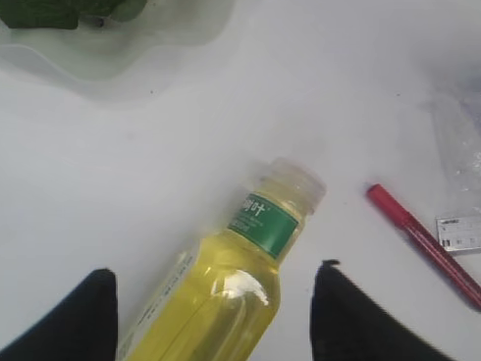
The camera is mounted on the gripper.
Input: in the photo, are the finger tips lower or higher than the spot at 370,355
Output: higher
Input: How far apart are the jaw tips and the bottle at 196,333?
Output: 6.6 inches
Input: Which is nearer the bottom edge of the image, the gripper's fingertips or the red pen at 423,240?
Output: the gripper's fingertips
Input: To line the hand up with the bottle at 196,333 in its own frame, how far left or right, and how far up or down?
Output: left 0.3 inches / down 4.3 inches
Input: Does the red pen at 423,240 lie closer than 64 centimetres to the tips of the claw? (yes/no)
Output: yes
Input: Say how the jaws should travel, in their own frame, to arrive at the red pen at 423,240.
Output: right 6.0 inches / down 3.8 inches / forward 8.1 inches
